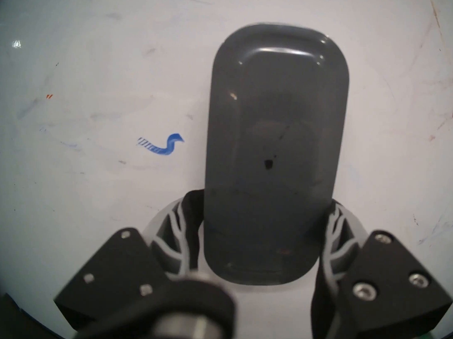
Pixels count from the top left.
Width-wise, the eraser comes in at 6.3 cm.
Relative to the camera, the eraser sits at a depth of 9.2 cm.
